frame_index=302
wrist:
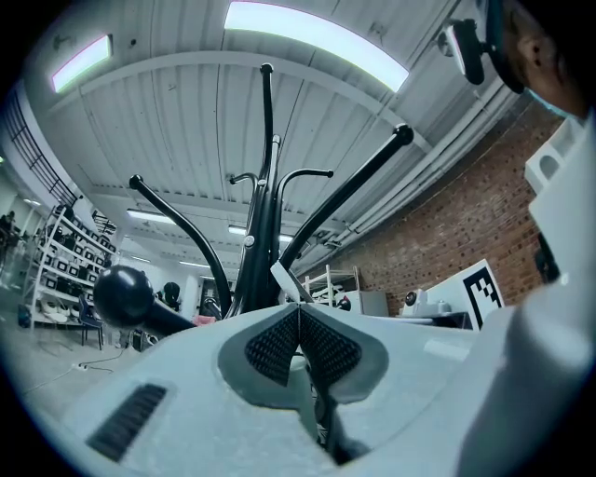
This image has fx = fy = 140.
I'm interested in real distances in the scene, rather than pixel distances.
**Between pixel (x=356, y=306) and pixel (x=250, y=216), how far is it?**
187.9 centimetres

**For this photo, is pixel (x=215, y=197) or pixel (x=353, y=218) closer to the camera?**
Pixel (x=215, y=197)

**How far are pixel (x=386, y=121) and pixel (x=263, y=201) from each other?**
177.3 centimetres

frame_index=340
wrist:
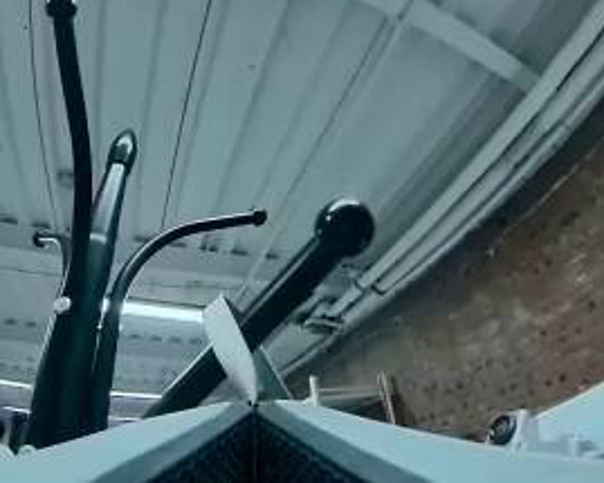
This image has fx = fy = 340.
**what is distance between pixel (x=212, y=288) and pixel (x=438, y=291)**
175.7 centimetres

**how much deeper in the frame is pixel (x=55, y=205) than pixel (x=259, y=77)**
34.6 centimetres

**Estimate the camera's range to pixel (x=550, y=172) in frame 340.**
165.8 centimetres

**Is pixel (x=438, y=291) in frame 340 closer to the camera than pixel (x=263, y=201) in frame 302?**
No

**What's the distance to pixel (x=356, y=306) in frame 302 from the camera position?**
160.2 centimetres

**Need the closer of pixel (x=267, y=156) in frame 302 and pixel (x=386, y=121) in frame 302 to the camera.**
Pixel (x=267, y=156) in frame 302

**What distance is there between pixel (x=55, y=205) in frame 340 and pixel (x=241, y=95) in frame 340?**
140.4 centimetres

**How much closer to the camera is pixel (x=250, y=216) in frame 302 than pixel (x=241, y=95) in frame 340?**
135.8 centimetres

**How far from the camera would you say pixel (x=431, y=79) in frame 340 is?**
163.5 centimetres

